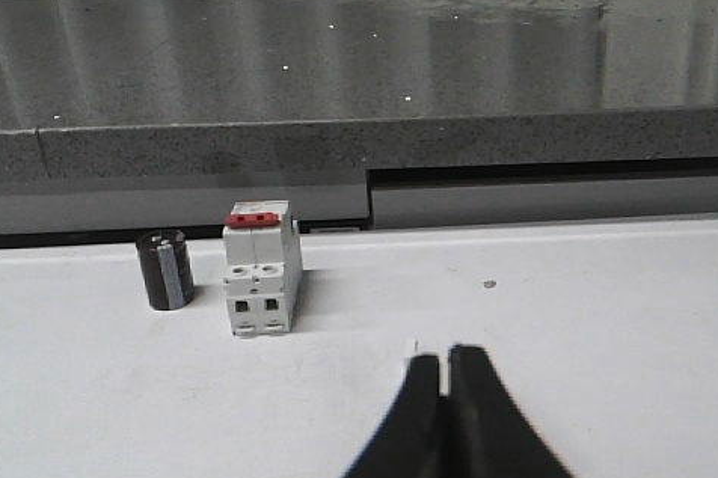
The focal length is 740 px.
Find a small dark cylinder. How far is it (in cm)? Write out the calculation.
Position in the image: (165, 260)
Edge pixels: (158, 231), (173, 308)
Apparent span = sqrt((173 - 158)^2 + (308 - 231)^2) = 78 px
Real span ≈ 5.1 cm
Depth = focal length * real span / apparent span = 740 * 5.1 / 78 = 48.4 cm
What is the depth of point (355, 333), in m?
0.460
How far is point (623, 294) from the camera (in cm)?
49.5
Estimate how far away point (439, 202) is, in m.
0.587
